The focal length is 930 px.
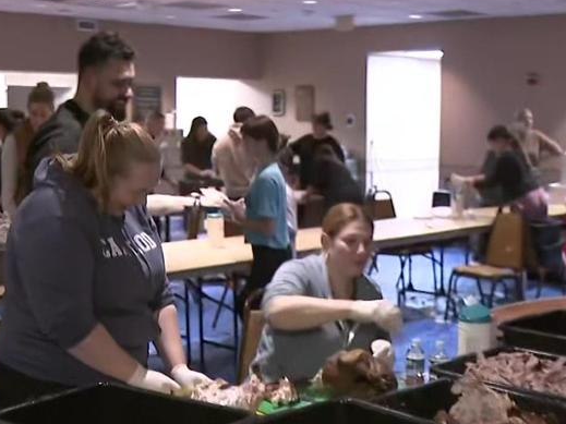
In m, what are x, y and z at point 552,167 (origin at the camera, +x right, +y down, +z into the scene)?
(2.98, -0.50, 10.12)

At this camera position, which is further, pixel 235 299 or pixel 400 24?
pixel 400 24

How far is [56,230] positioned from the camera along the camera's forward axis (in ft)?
6.51

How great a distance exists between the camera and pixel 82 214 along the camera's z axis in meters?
2.03

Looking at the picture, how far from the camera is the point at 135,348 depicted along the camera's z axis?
219cm

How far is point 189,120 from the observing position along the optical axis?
1499cm

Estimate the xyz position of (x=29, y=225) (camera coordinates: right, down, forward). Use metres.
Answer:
(-0.53, 0.03, 2.01)

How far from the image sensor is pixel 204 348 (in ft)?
19.0

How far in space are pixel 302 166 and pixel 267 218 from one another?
355 cm

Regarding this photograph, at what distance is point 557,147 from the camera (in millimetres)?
9692

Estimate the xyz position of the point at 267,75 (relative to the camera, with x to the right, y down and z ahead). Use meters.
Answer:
(-0.21, -1.97, 13.56)

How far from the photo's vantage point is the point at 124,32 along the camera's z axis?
1191cm

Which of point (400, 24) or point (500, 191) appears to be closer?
point (500, 191)

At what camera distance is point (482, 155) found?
11057 mm

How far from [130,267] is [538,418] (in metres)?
0.98

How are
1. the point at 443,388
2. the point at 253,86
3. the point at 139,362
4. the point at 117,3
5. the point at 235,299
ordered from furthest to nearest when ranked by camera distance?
the point at 253,86 → the point at 117,3 → the point at 235,299 → the point at 139,362 → the point at 443,388

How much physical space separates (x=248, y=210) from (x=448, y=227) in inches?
92.3

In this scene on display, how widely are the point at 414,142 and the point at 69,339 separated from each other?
12.4 meters

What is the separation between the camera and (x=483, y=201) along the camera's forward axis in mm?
7622

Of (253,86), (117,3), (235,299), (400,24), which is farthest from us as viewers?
(253,86)

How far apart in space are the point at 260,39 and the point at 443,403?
39.5 feet

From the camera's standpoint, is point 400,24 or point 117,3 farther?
point 400,24

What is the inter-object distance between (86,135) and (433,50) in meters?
10.1
